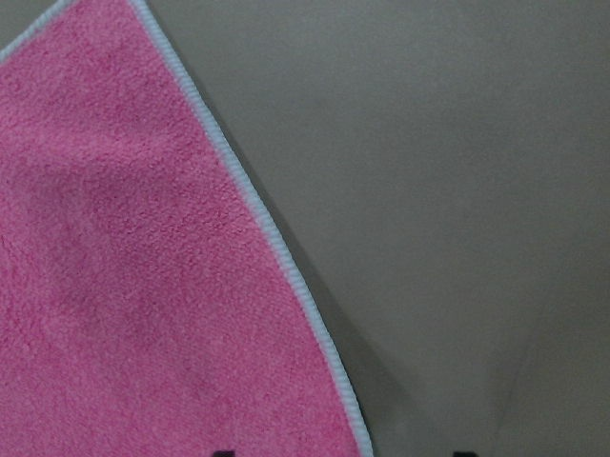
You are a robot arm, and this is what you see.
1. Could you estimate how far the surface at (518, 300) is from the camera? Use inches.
6.2 inches
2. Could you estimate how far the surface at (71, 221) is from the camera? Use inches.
7.9 inches
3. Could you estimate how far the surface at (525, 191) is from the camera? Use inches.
6.1 inches
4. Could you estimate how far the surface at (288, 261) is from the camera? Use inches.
7.0 inches
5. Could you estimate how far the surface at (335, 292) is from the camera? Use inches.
6.9 inches
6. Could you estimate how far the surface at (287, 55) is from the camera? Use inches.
6.9 inches
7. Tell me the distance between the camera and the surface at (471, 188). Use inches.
6.3 inches
